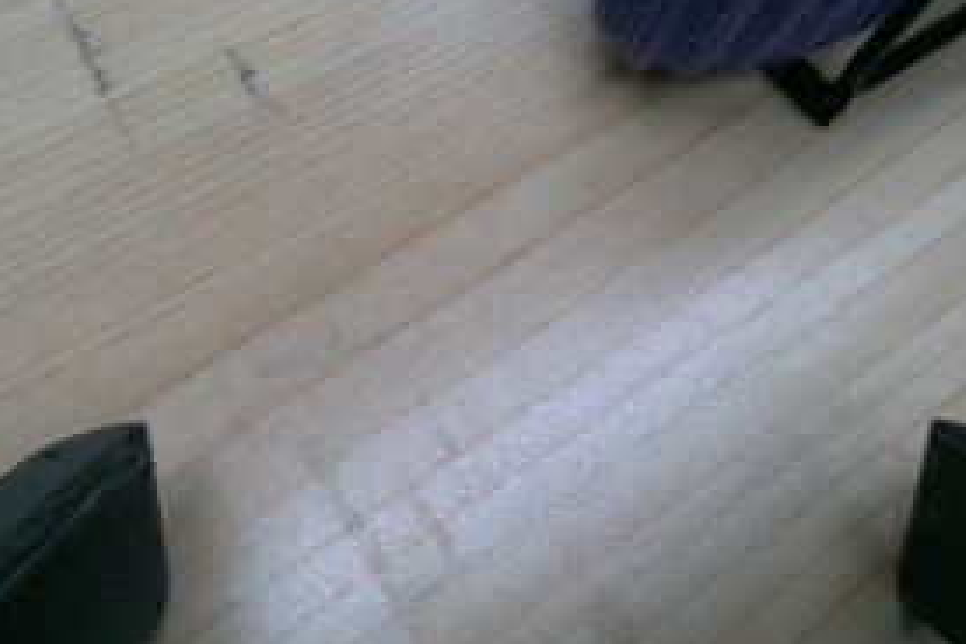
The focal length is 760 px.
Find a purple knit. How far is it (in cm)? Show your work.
Pixel: (680, 29)
Edges: (603, 29), (859, 29)
Apparent size = 859 - 603 = 256 px
Physical size ~ 3.6 cm
Depth = focal length * physical size / apparent size = 760 * 3.6 / 256 = 10.7 cm
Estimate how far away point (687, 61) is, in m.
0.111
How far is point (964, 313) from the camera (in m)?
0.110
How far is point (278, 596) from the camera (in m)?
0.098
